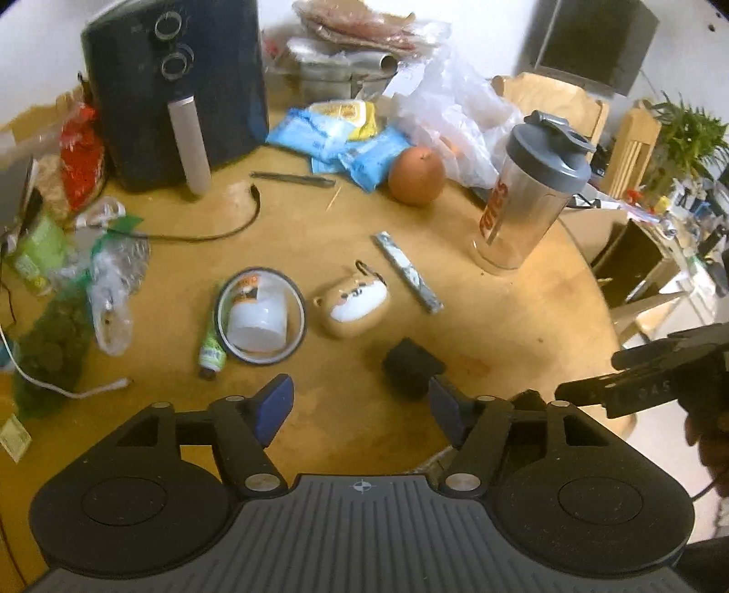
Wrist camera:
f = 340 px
The real-world width of the orange is close to 73 millimetres.
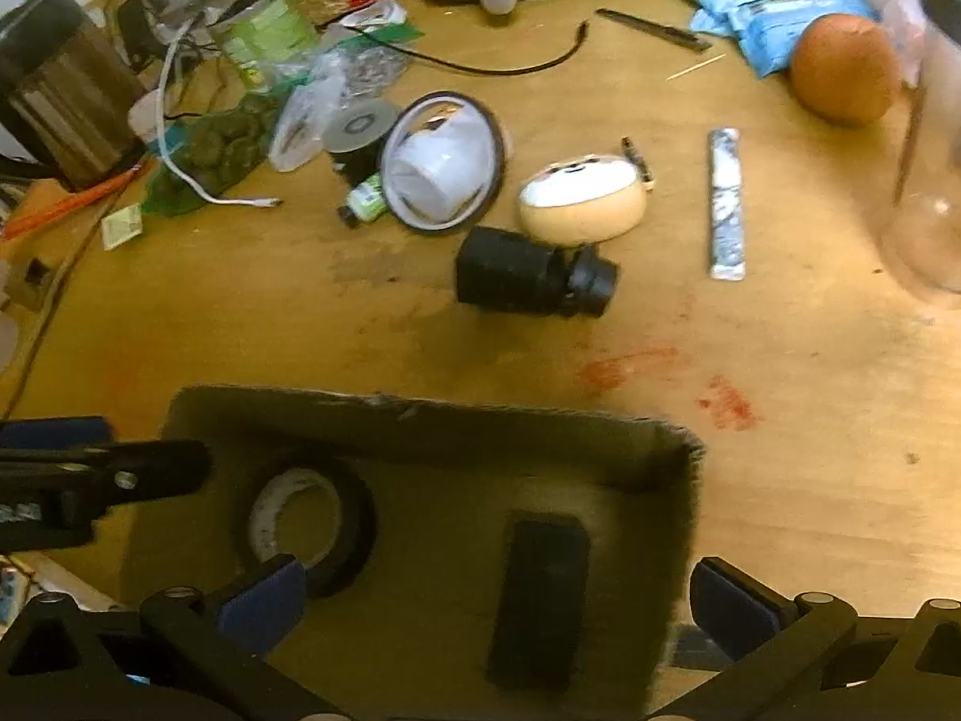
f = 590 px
The real-world width of the black block is close to 36 millimetres.
